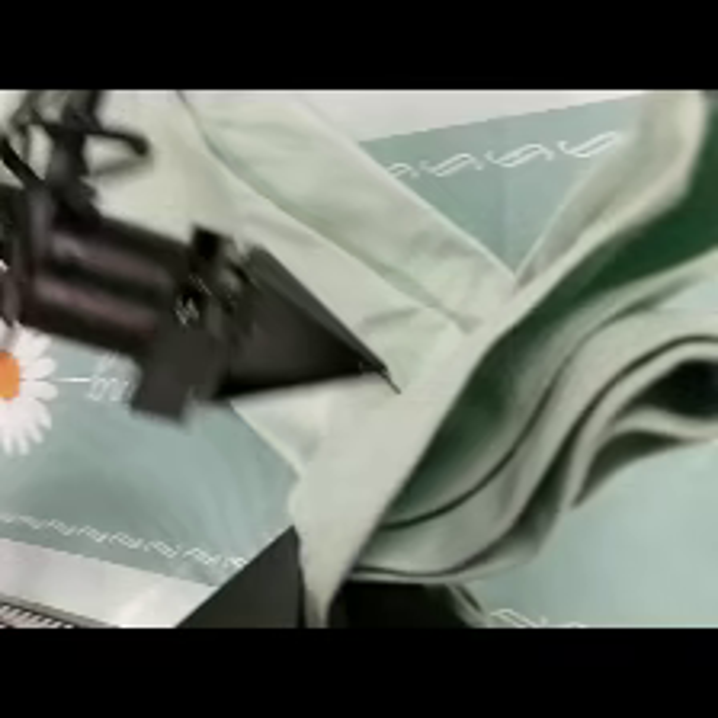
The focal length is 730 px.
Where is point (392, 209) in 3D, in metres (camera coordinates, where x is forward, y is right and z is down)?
(0.401, 0.044, -0.103)

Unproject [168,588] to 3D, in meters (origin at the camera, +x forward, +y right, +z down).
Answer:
(0.518, -0.101, 0.133)

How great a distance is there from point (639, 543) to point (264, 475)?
0.718 ft

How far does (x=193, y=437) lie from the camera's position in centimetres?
49.2

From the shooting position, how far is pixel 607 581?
0.358 metres

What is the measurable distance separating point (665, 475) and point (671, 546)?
33 millimetres

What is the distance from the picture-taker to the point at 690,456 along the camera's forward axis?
1.099ft

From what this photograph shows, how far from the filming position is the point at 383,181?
40.3 cm

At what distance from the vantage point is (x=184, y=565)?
1.665ft

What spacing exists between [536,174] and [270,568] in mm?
273

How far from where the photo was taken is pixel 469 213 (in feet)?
1.240

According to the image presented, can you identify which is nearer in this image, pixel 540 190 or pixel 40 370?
pixel 540 190

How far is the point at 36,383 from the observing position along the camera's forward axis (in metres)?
0.573

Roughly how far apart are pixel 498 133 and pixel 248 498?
260 mm

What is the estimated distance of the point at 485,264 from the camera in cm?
37.7

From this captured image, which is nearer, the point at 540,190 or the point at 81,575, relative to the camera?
the point at 540,190

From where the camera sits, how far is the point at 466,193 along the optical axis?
1.237ft

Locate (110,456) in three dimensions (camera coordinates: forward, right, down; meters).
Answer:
(0.537, -0.147, 0.042)

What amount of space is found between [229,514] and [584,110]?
1.018 feet

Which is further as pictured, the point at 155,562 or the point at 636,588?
the point at 155,562

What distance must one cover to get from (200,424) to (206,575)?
0.337ft
